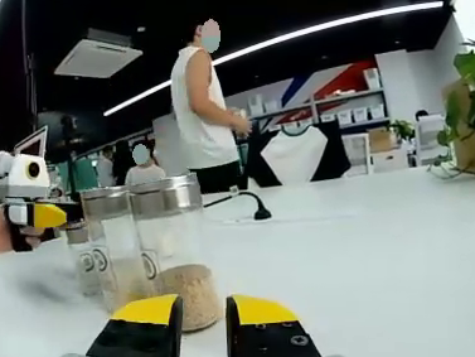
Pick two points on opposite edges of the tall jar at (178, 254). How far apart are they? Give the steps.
Real size ≈ 4.5 cm
Edge pixels: (143, 262), (201, 250)
Size in the image = √((201 - 143)² + (262 - 250)²) = 59 px
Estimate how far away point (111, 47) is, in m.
2.879
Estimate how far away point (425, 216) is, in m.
0.302
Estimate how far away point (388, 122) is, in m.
3.958
